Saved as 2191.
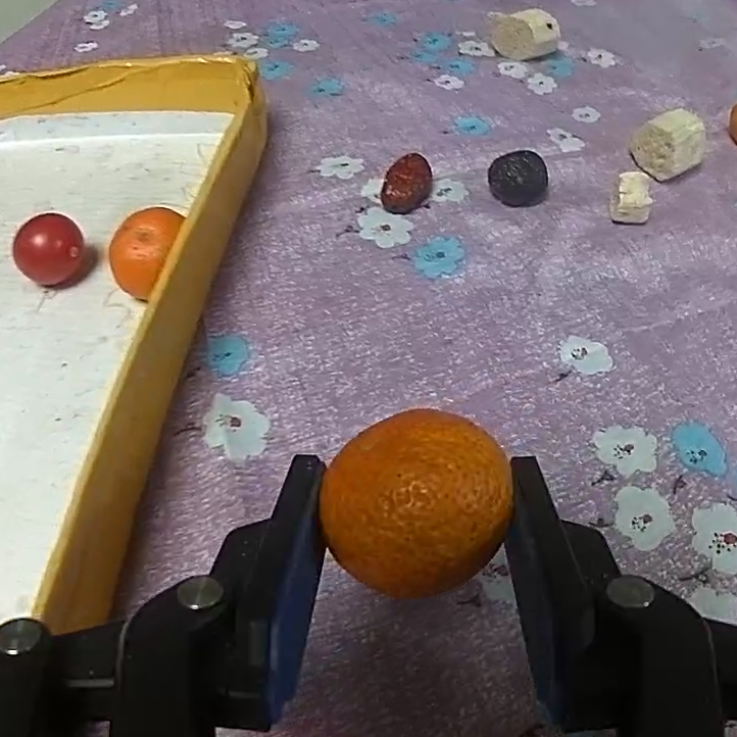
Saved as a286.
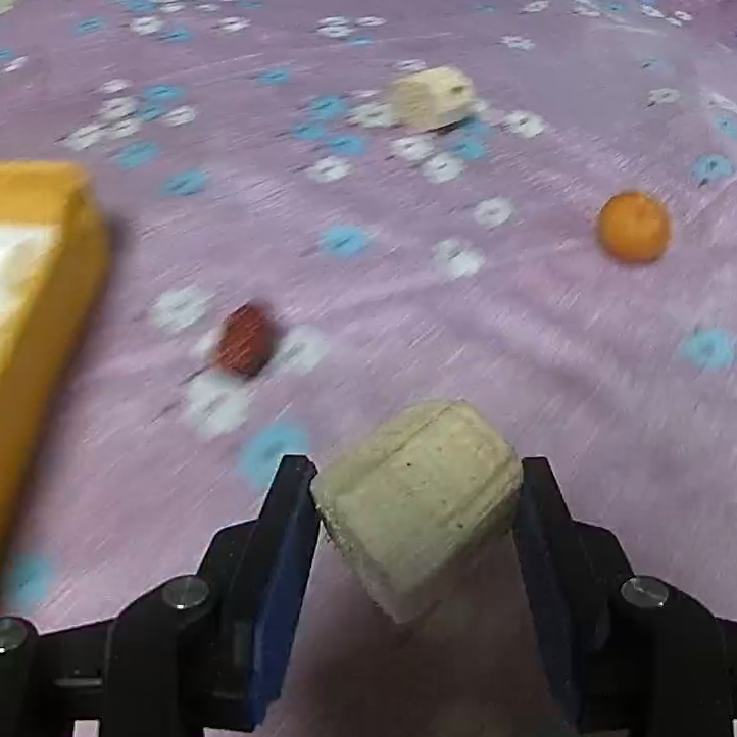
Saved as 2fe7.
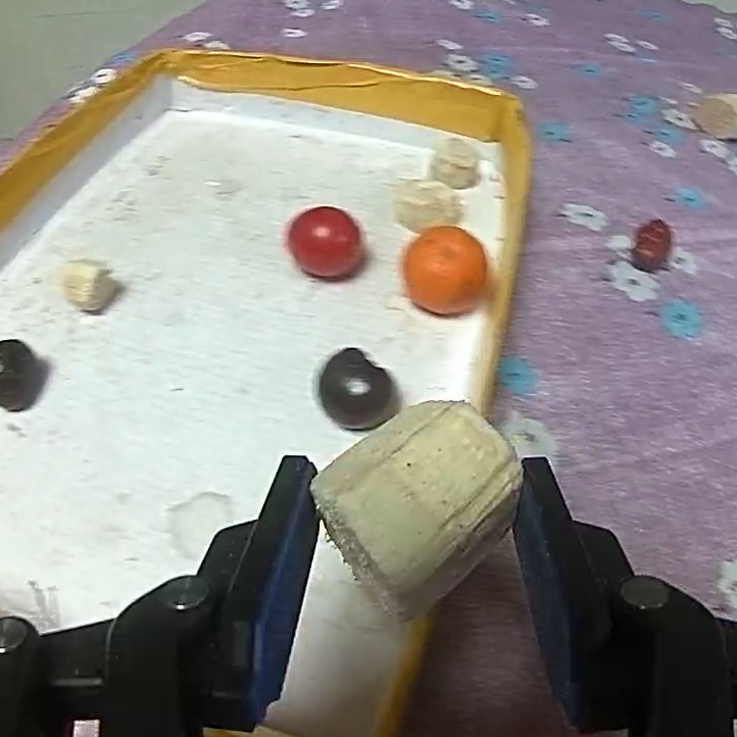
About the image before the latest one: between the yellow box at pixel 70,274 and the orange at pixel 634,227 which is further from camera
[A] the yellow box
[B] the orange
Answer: B
